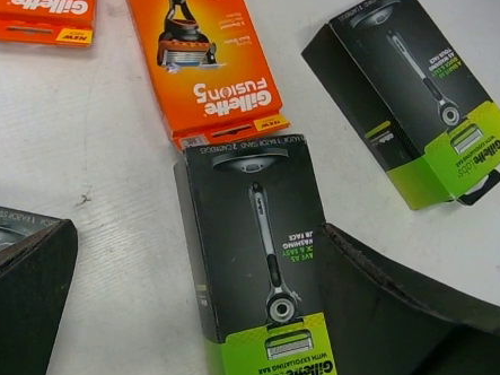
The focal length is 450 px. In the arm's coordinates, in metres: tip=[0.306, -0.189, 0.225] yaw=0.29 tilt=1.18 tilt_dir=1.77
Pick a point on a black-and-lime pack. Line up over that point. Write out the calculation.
Black-and-lime pack: pixel (424, 116)
Spot straight below the gripper: (150, 273)
Gap right in the image: about 0.217 m
Gap up in the image: about 0.128 m
Image right, in the arm's axes = (cos(yaw), sin(yaw)) = (cos(0.29), sin(0.29)) = (0.958, 0.286)
Image up, in the arm's axes = (-sin(yaw), cos(yaw)) = (-0.286, 0.958)
Move = gap right * image right + gap up * image up = 0.217 * (0.958, 0.286) + 0.128 * (-0.286, 0.958) = (0.171, 0.185) m
New position = tip + move = (0.306, -0.189) + (0.171, 0.185) = (0.477, -0.004) m
Distance to move = sqrt(0.171^2 + 0.185^2) = 0.252 m
Lined up to begin with (within 0.02 m)? 0.252 >= 0.02, so no
